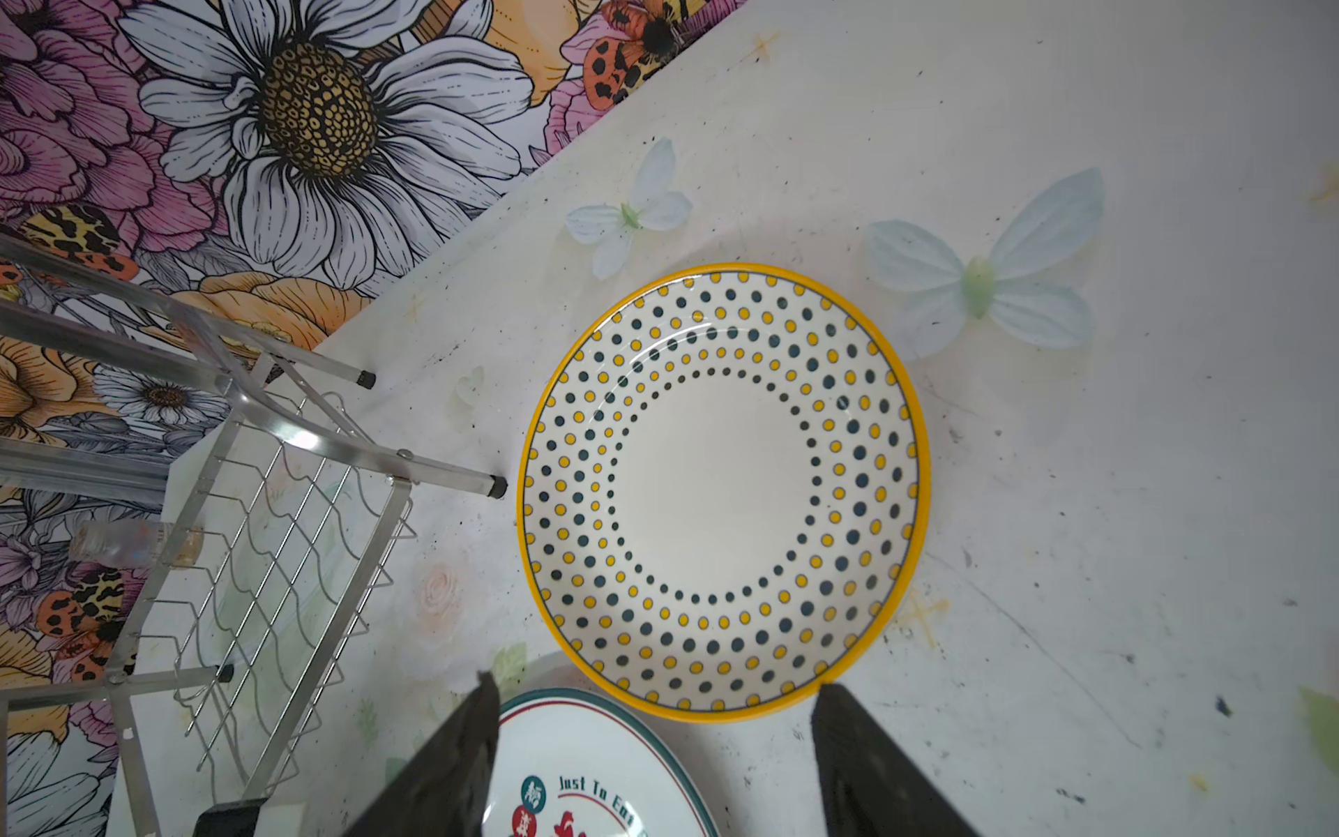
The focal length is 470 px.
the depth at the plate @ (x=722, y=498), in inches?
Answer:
10.3 inches
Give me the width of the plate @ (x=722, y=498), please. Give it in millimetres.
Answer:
211 millimetres
